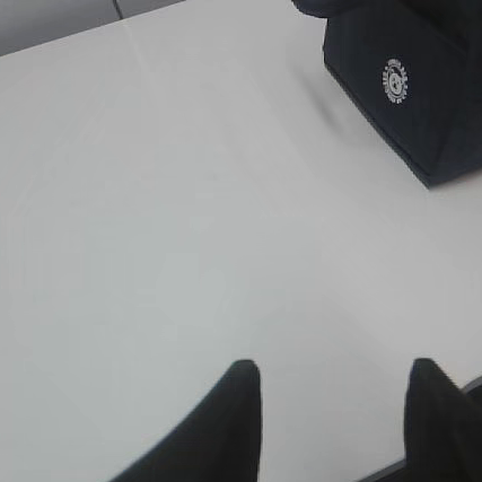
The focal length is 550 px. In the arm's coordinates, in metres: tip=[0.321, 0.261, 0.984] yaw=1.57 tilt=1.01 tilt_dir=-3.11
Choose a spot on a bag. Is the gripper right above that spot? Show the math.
Bag: at (446, 76)
Spot straight below the gripper: below the image
Gap right in the image ~ 0.075 m
Gap up in the image ~ 0.284 m
Image right, in the arm's axes = (cos(yaw), sin(yaw)) = (cos(1.57), sin(1.57)) = (0.001, 1.000)
Image up, in the arm's axes = (-sin(yaw), cos(yaw)) = (-1.000, 0.001)
Move = gap right * image right + gap up * image up = 0.075 * (0.001, 1.000) + 0.284 * (-1.000, 0.001) = (-0.284, 0.075) m
Goal = tip + move = (0.321, 0.261) + (-0.284, 0.075) = (0.037, 0.336) m
Length of the move = sqrt((-0.284)**2 + 0.075**2) = 0.294 m
Lined up (within 0.02 m)? 0.294 >= 0.02, so no
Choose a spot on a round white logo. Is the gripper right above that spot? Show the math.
Round white logo: at (393, 73)
Spot straight below the gripper: below the image
Gap right in the image ~ 0.044 m
Gap up in the image ~ 0.336 m
Image right, in the arm's axes = (cos(yaw), sin(yaw)) = (cos(1.57), sin(1.57)) = (0.001, 1.000)
Image up, in the arm's axes = (-sin(yaw), cos(yaw)) = (-1.000, 0.001)
Move = gap right * image right + gap up * image up = 0.044 * (0.001, 1.000) + 0.336 * (-1.000, 0.001) = (-0.336, 0.044) m
Goal = tip + move = (0.321, 0.261) + (-0.336, 0.044) = (-0.015, 0.305) m
Length of the move = sqrt((-0.336)**2 + 0.044**2) = 0.339 m
Lined up (within 0.02 m)? 0.339 >= 0.02, so no
